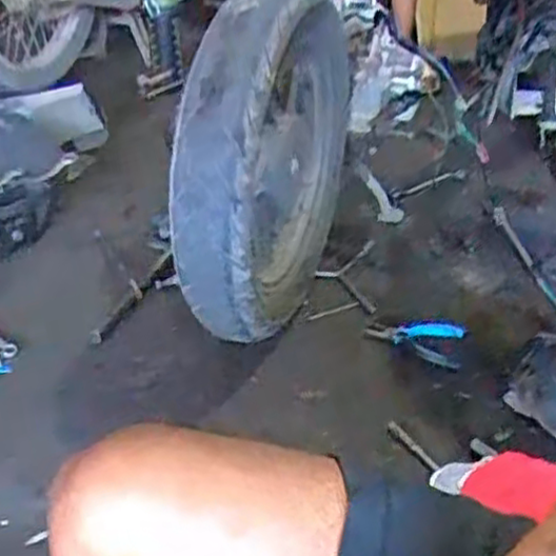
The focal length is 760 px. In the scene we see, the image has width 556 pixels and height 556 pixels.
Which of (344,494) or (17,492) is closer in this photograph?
(344,494)

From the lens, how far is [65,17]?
170.9cm

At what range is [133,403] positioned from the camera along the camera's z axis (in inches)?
41.12

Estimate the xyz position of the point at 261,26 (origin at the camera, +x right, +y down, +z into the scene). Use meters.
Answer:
(-0.019, -0.295, 0.886)

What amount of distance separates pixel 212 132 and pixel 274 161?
215 mm

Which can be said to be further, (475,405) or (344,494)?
(475,405)

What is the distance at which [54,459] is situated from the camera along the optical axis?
3.178ft

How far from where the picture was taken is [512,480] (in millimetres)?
907

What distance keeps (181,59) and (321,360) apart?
1295 millimetres

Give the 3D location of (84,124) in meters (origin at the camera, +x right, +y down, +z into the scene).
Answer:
(-0.394, -0.312, 1.527)

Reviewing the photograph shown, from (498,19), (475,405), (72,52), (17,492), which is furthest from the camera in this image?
(72,52)

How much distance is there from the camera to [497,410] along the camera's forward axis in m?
1.020

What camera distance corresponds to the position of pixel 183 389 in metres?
1.071

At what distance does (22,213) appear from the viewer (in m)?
1.290

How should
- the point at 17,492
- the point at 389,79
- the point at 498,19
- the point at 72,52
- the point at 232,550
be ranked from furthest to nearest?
the point at 72,52 → the point at 498,19 → the point at 389,79 → the point at 17,492 → the point at 232,550

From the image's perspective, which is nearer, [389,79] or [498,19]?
[389,79]

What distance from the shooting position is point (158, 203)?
1.569 metres

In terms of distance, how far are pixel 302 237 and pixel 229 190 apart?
378 mm

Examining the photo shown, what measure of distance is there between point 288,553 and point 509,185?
4.171 feet

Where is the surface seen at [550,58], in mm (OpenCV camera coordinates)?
(547, -441, 1535)

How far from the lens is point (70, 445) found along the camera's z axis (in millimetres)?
1002

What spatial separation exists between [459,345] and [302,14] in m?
0.532

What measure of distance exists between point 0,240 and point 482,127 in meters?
0.954
